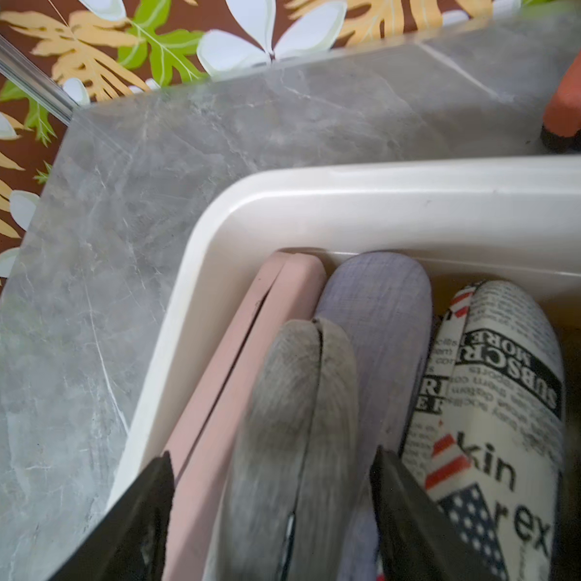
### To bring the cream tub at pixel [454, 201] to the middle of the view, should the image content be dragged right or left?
left

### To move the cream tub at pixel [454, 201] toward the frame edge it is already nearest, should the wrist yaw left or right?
left

